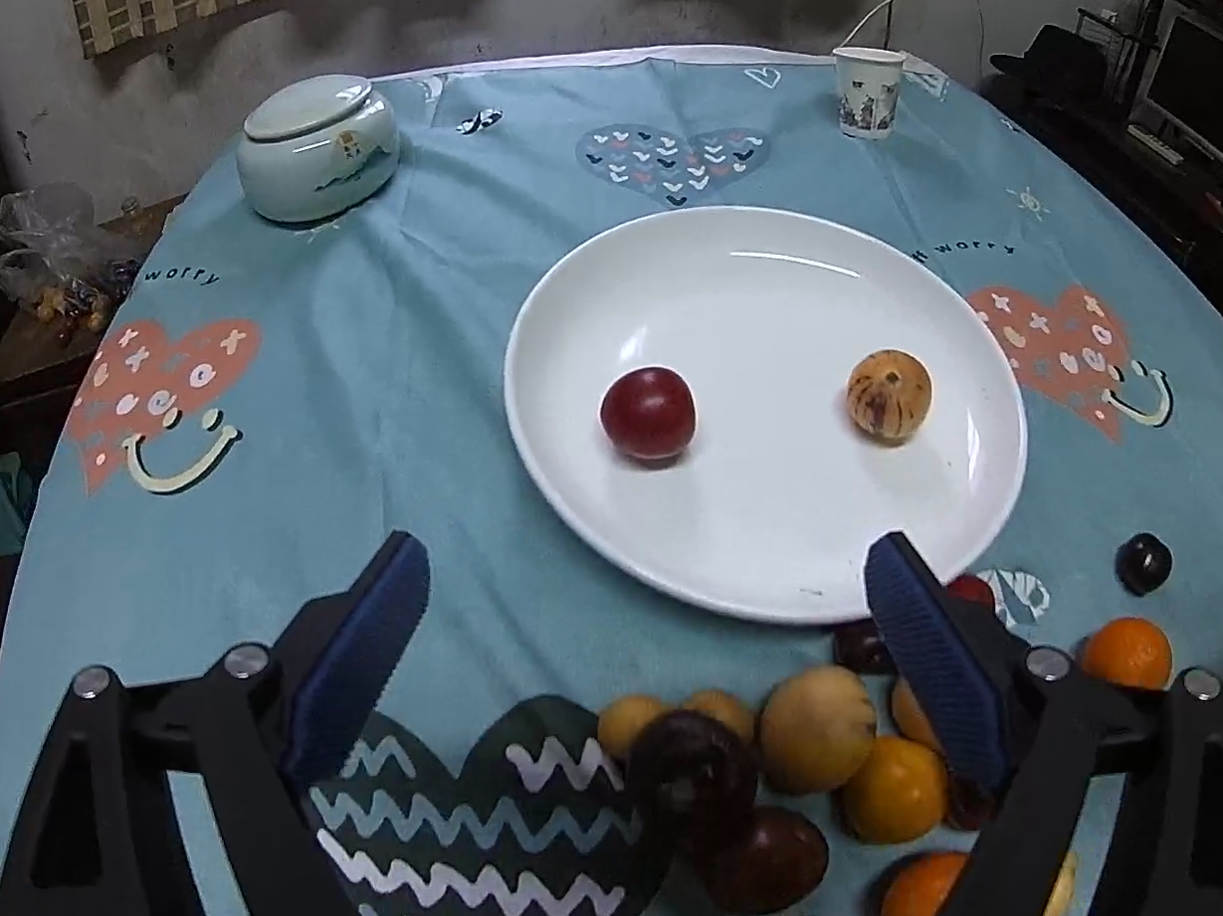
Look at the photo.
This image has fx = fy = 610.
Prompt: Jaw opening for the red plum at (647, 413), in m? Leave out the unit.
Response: 0.039

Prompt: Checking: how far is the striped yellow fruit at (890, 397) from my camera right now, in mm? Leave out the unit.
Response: 262

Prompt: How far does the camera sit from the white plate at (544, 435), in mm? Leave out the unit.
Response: 258

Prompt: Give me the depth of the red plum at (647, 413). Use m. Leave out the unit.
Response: 0.245

